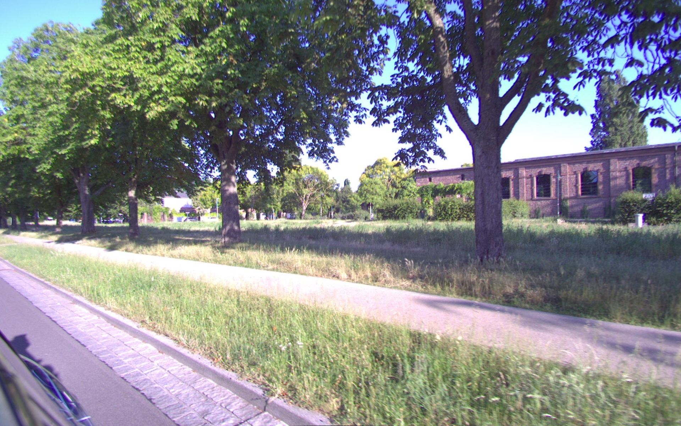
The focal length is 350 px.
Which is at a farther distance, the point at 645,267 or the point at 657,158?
the point at 657,158

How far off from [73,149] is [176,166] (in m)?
5.48

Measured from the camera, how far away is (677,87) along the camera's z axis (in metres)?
7.36

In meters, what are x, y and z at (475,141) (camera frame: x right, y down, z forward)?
(2.89, -1.40, 7.28)

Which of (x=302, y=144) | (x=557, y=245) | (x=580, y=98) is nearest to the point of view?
(x=580, y=98)

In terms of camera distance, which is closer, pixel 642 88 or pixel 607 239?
pixel 642 88

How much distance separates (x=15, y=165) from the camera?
31.4 metres

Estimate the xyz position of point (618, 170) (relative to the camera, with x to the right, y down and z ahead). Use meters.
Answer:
(28.39, -4.05, 35.46)

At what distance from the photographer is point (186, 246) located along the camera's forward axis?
1231 cm

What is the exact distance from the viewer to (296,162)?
16.8m

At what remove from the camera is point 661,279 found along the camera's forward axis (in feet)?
15.8

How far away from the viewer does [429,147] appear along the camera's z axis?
9.85m

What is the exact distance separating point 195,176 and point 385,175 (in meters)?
33.4

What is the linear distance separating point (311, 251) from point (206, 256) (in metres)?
3.11

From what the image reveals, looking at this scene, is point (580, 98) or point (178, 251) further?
point (178, 251)

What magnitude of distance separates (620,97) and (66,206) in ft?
152

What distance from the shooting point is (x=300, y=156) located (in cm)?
1639

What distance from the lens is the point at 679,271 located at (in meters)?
5.09

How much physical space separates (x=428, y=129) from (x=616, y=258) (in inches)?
267

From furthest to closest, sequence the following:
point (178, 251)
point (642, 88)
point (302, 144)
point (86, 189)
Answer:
point (86, 189)
point (302, 144)
point (178, 251)
point (642, 88)

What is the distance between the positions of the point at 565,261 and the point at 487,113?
308cm

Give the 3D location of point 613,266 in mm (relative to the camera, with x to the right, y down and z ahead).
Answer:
(4384, 831, 5580)

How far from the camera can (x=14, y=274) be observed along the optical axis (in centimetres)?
871
